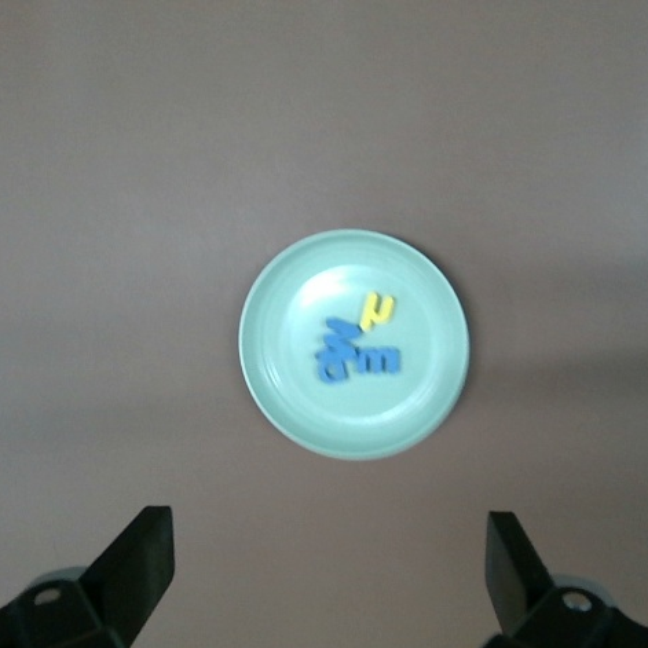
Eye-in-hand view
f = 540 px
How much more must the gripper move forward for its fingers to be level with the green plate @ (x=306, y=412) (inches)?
About 12.9 in.

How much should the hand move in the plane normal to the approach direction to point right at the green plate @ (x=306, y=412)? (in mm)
It's 44 mm to the left and 37 mm down.

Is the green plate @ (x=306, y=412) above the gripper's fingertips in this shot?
Yes.

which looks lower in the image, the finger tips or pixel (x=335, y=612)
Pixel (x=335, y=612) is lower in the image.

